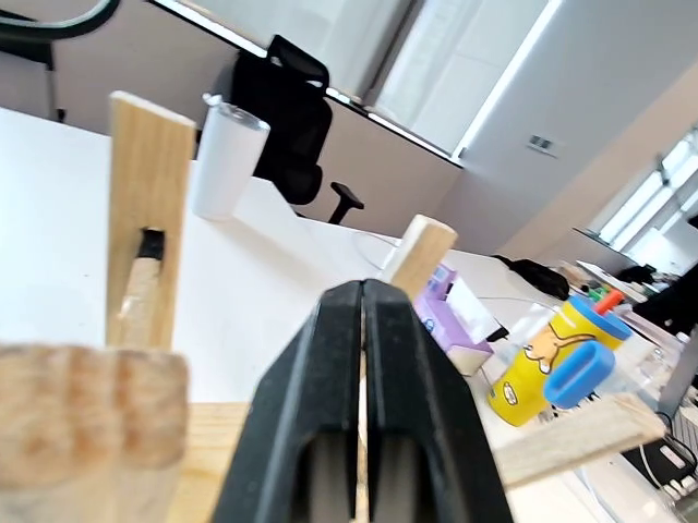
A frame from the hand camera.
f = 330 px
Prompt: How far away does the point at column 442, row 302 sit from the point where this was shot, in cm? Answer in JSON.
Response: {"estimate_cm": 59}

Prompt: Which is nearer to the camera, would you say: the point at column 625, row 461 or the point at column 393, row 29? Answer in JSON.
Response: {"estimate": "point at column 625, row 461"}

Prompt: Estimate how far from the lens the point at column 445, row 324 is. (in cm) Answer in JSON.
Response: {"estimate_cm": 53}

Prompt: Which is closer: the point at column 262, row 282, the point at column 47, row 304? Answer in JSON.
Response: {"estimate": "point at column 47, row 304"}

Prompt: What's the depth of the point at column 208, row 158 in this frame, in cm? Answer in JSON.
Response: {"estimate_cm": 50}

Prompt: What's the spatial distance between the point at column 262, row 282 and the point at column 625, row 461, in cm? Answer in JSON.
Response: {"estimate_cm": 67}

